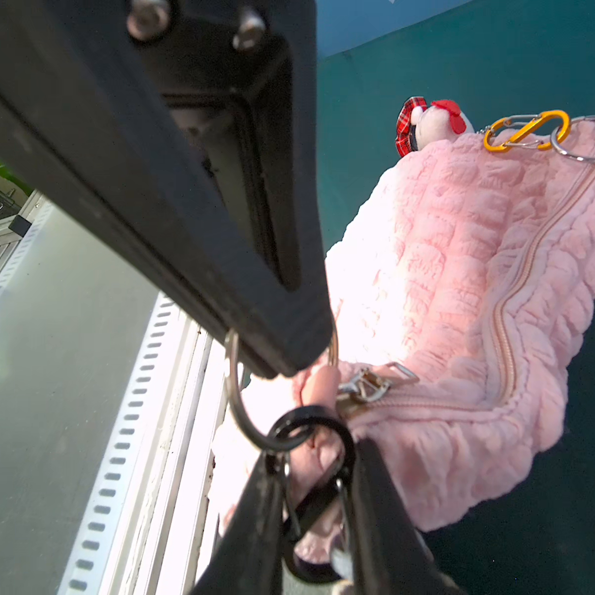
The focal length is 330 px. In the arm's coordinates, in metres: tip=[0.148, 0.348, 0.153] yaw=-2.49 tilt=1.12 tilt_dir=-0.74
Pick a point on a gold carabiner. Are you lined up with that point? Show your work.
Gold carabiner: pixel (563, 135)
Where the gripper would land if lowered vertically: (317, 477)
Offset right in the picture ≈ 0.132 m
Offset up in the picture ≈ 0.157 m
Picture right, in the arm's axes = (cos(yaw), sin(yaw)) = (cos(-2.49), sin(-2.49)) = (-0.795, -0.606)
Picture up, in the arm's axes = (-sin(yaw), cos(yaw)) = (0.606, -0.795)
Move = offset right × picture right + offset up × picture up = 0.132 × (-0.795, -0.606) + 0.157 × (0.606, -0.795) = (-0.010, -0.205) m
Goal = tip + move = (0.148, 0.348) + (-0.010, -0.205) = (0.138, 0.143) m
Length of the move = √((-0.010)² + (-0.205)²) = 0.205 m
Lined up (within 0.02 m)? 0.205 ≥ 0.02, so no
